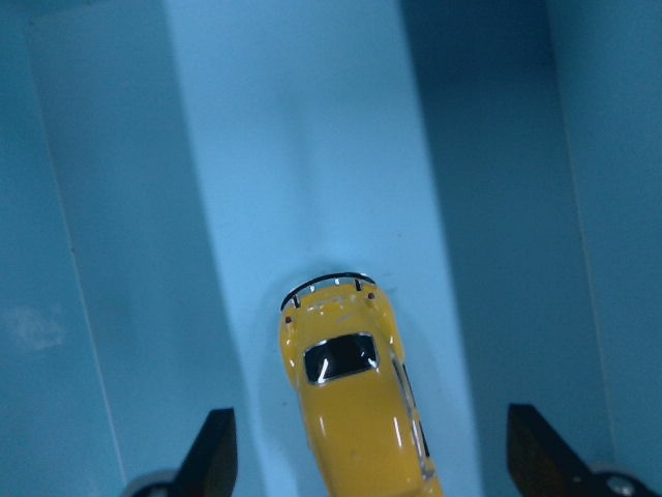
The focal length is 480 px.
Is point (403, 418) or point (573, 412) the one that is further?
point (573, 412)

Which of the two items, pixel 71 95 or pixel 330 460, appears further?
pixel 71 95

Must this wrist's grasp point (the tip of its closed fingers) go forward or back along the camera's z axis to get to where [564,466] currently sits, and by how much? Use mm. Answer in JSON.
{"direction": "back", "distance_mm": 49}

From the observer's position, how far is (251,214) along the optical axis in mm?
210

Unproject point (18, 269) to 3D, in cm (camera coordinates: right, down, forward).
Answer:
(-11.4, 0.8, 17.3)

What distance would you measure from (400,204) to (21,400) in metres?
0.161

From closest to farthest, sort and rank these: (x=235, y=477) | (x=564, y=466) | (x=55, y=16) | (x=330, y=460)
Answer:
(x=564, y=466), (x=235, y=477), (x=330, y=460), (x=55, y=16)

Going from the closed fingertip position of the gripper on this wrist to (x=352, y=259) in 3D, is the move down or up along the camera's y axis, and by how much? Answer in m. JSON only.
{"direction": "up", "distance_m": 0.053}

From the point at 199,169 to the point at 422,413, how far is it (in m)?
0.146

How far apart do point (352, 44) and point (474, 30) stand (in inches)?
2.05

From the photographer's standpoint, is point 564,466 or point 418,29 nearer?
point 564,466

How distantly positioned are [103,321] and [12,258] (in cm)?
4.9

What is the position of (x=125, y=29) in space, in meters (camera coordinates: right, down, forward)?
(-0.088, -0.093, 0.203)

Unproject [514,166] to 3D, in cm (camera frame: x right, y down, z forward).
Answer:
(7.8, -3.6, 20.8)

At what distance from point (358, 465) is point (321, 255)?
0.086m

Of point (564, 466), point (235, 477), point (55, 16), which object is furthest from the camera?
point (55, 16)

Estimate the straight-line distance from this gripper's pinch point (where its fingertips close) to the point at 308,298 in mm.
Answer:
55

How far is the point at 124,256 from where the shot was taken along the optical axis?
0.208 meters

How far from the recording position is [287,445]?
216 millimetres

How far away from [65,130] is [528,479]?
0.704ft

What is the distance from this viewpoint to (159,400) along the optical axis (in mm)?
212

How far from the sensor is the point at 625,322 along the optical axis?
0.637 feet

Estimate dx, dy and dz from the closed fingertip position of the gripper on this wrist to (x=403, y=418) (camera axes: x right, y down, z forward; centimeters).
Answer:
(1.3, 0.3, 1.1)

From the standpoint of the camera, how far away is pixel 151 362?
0.693ft

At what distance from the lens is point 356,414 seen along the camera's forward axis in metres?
0.168

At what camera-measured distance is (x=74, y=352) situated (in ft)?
0.637

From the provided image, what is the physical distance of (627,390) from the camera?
201 millimetres
